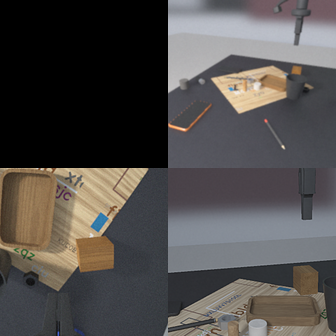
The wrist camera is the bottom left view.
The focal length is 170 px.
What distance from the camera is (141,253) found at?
0.38 metres

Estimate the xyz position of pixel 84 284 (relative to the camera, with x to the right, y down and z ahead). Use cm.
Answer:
(0.2, 7.4, 38.4)

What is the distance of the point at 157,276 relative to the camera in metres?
0.41

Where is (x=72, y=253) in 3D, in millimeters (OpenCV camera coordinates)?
(-23, 3, 351)

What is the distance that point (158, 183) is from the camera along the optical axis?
323 millimetres

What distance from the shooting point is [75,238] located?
13.40 inches

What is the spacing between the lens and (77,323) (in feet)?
1.40

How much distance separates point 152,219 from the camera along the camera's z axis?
350 mm

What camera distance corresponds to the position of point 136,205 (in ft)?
1.10

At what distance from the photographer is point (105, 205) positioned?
32.5 cm

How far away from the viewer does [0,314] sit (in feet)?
1.27

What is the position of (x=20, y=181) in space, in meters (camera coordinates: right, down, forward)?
(-0.114, -0.132, 0.282)
